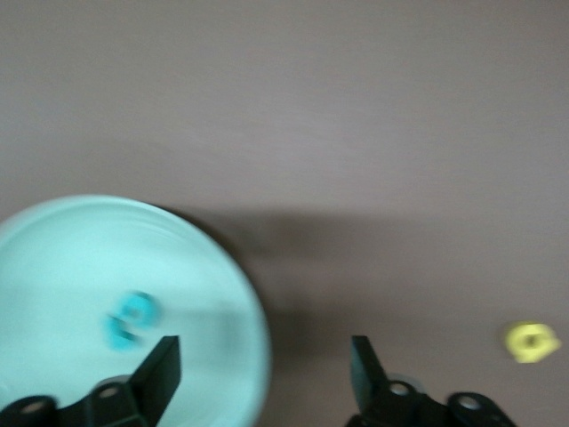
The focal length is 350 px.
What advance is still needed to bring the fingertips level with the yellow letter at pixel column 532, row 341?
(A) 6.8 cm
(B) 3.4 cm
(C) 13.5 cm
A
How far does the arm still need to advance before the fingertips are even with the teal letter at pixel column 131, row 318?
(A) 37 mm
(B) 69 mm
B
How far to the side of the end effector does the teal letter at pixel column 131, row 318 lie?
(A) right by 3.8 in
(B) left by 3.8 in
B
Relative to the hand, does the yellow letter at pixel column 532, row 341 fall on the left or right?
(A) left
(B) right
B
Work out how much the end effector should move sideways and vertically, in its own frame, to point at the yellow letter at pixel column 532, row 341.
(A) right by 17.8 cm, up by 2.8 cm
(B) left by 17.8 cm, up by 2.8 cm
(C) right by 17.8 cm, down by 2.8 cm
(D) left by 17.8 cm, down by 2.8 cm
C
